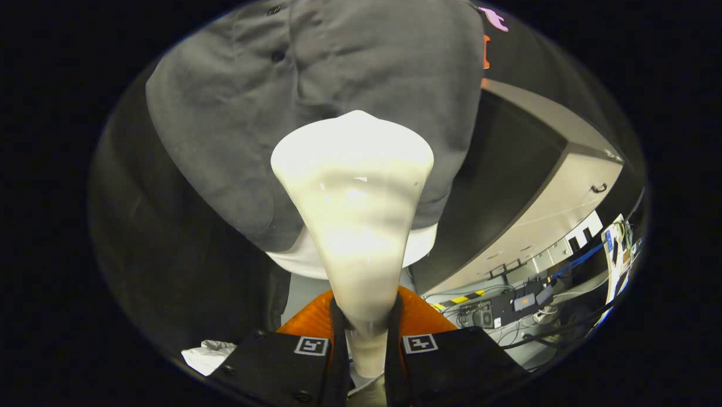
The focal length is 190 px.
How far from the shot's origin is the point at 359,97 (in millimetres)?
177

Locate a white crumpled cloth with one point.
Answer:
(206, 354)

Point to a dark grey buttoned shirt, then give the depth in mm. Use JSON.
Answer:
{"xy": [232, 139], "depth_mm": 192}

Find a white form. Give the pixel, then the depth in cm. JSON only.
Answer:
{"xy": [297, 260], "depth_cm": 43.9}

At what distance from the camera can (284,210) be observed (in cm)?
29.8

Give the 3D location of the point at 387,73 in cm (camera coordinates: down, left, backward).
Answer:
(-15.6, -2.6, -15.6)

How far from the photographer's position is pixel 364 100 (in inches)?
7.07

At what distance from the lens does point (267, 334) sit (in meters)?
0.060

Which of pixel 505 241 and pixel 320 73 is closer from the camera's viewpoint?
pixel 320 73

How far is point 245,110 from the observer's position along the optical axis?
16.8 cm

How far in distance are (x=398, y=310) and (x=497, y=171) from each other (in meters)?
0.238

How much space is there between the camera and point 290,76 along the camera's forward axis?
5.82 inches

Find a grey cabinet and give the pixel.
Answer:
[550,204]

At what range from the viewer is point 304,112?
0.591ft

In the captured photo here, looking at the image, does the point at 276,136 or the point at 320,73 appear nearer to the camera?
the point at 320,73

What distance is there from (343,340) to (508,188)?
0.267 metres

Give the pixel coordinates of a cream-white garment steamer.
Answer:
(354, 215)

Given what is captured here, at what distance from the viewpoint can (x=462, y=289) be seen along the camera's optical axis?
898 millimetres

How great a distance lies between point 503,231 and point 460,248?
16.8 cm

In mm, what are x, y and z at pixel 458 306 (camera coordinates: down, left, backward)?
(700, -579, -885)

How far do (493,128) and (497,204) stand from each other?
0.428 ft

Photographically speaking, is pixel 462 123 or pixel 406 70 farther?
pixel 462 123
